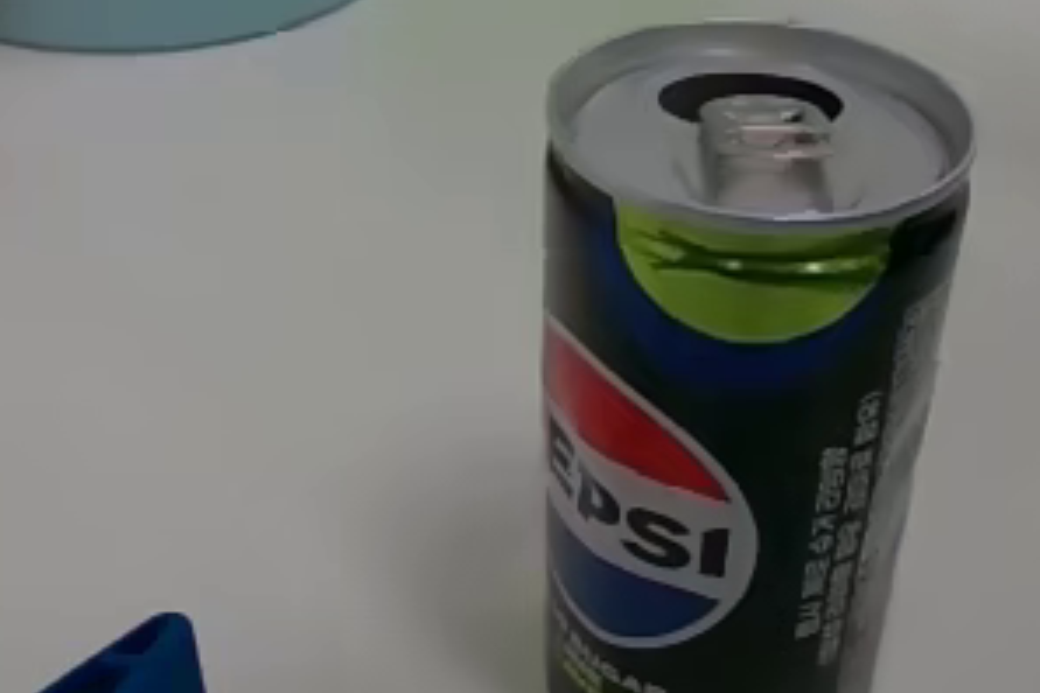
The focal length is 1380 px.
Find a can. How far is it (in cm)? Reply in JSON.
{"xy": [747, 292], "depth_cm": 15.2}
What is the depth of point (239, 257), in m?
0.318
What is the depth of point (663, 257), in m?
0.152
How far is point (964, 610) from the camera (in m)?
0.238
